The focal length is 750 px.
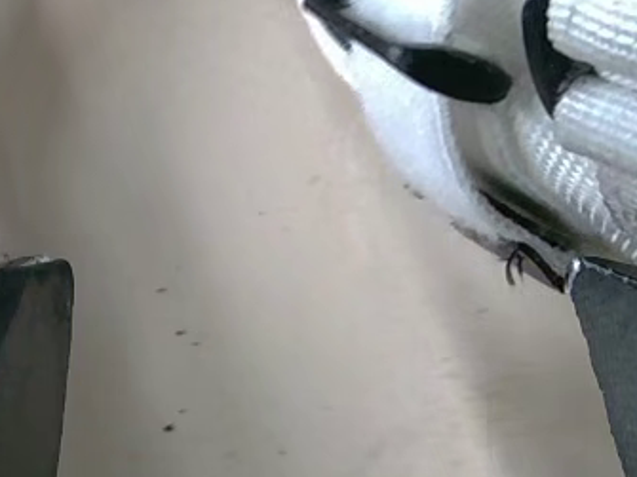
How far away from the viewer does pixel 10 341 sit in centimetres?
7.1

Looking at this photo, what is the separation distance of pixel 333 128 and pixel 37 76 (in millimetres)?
116

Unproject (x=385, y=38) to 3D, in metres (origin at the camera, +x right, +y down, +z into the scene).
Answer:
(0.009, -0.027, 0.100)

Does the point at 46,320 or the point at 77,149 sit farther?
the point at 77,149

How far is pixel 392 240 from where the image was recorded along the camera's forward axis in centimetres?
15.6

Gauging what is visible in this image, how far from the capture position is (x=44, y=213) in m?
0.211

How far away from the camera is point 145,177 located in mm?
196

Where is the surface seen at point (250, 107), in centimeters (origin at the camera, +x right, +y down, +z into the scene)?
(-1.8, -3.3, 18.6)

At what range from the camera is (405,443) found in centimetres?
14.2

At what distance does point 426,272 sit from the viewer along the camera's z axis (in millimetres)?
150

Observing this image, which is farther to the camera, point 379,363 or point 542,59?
point 379,363

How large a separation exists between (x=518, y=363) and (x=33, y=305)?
88 millimetres

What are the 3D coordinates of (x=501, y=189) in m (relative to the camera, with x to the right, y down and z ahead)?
(0.028, -0.008, 0.118)

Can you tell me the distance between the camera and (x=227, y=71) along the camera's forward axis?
0.636ft

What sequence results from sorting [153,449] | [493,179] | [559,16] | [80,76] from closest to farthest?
[559,16] < [493,179] < [153,449] < [80,76]

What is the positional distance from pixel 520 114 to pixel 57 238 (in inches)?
5.80

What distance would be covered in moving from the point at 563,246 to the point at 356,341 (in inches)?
1.89

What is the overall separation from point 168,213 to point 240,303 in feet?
0.114

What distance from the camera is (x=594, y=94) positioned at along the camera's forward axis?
0.082 metres

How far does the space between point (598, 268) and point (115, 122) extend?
5.93 inches

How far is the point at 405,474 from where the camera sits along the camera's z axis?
0.140m

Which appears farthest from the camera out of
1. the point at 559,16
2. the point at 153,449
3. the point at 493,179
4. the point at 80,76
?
the point at 80,76

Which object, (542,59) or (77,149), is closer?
(542,59)
